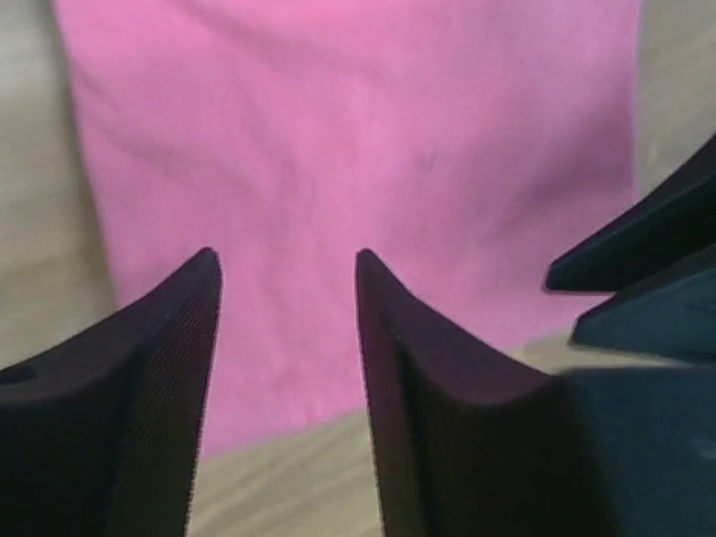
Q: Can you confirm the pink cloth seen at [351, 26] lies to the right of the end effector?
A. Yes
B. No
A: A
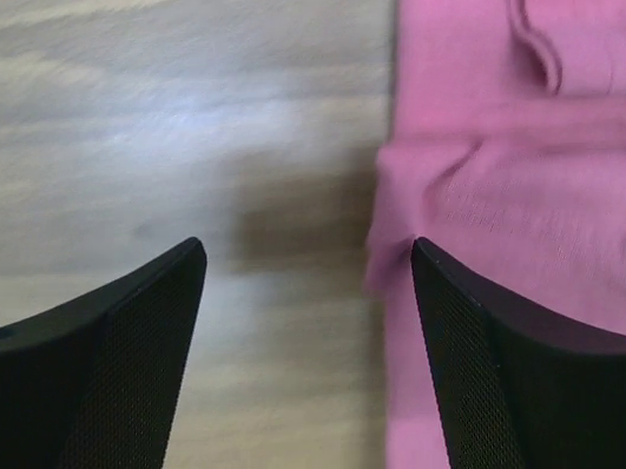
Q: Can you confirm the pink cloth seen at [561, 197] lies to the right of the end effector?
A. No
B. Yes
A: B
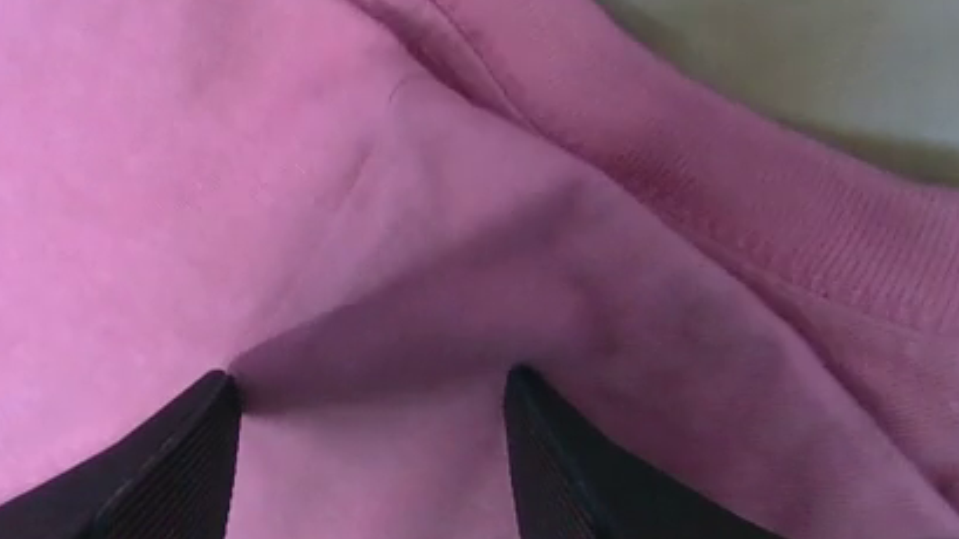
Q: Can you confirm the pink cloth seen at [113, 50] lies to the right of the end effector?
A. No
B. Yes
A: A
